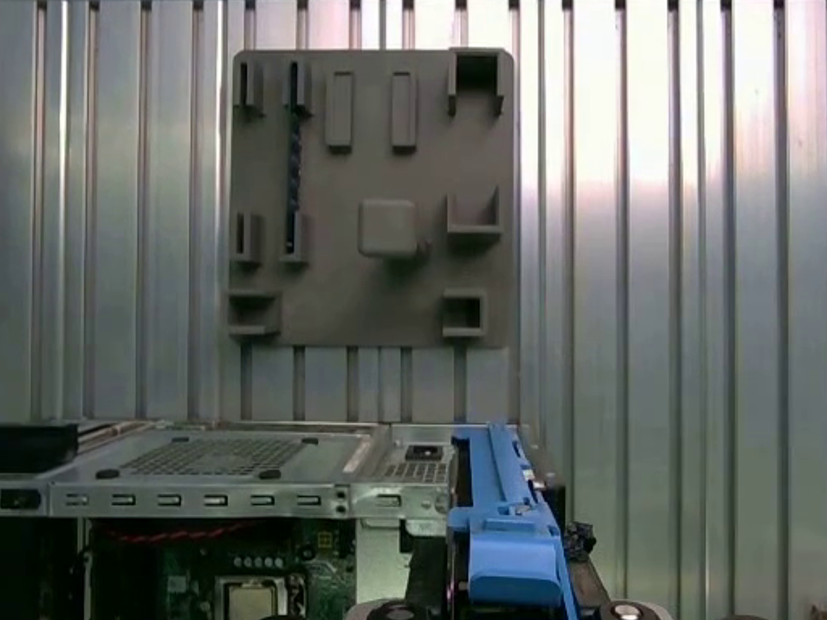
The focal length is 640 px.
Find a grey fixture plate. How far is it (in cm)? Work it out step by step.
Pixel: (404, 131)
Edge pixels: (369, 344), (372, 51)
Apparent span = sqrt((372 - 369)^2 + (344 - 51)^2) = 293 px
True span: about 21.3 cm
Depth = focal length * true span / apparent span = 640 * 21.3 / 293 = 46.5 cm
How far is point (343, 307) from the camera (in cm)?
46.4
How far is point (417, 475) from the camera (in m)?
0.33
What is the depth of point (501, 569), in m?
0.12
